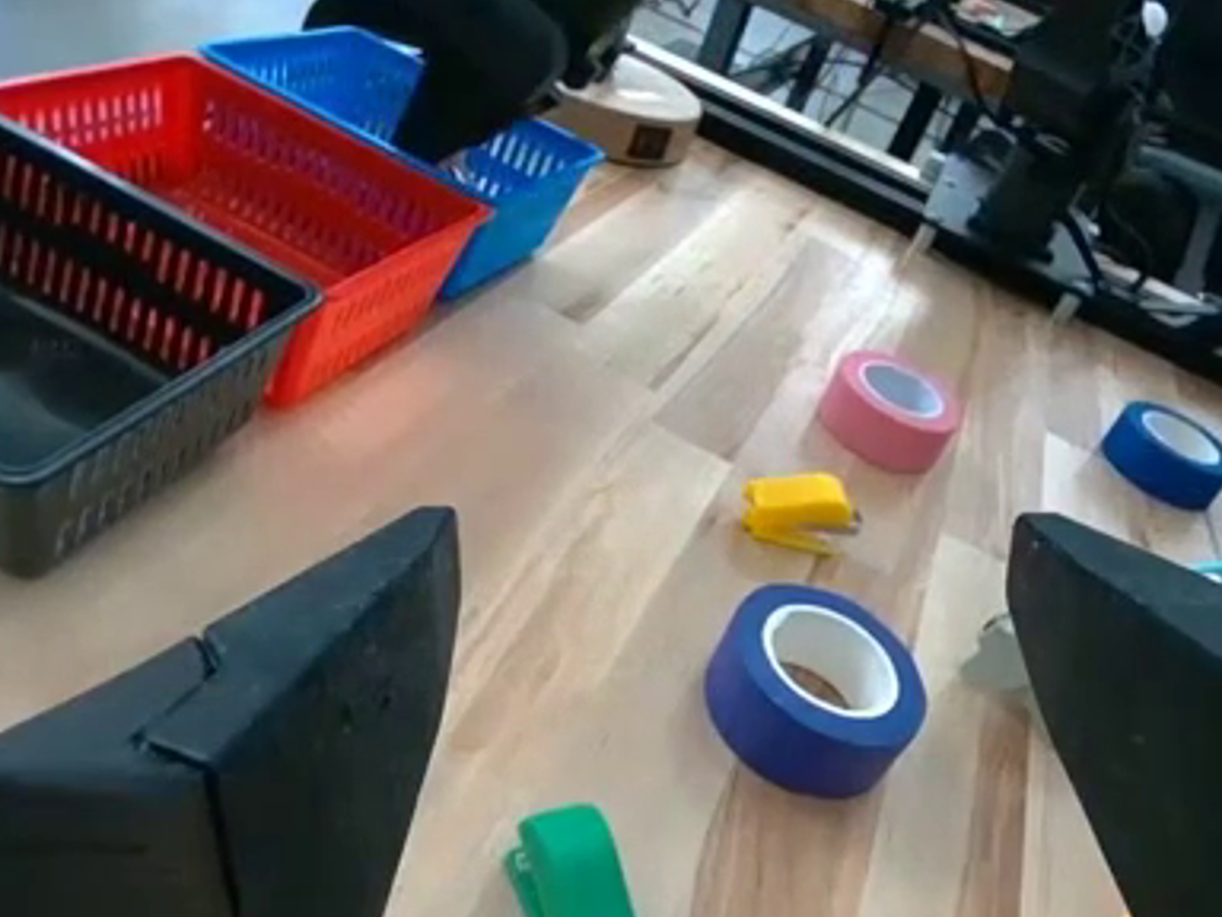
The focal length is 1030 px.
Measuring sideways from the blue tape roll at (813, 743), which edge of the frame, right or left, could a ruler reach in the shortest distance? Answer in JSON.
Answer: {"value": "right"}
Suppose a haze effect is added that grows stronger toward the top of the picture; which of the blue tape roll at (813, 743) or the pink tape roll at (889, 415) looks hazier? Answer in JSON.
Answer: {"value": "the pink tape roll"}
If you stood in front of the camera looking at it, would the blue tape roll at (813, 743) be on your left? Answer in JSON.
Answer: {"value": "yes"}
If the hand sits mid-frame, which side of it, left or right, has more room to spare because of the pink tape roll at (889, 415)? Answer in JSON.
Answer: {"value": "left"}
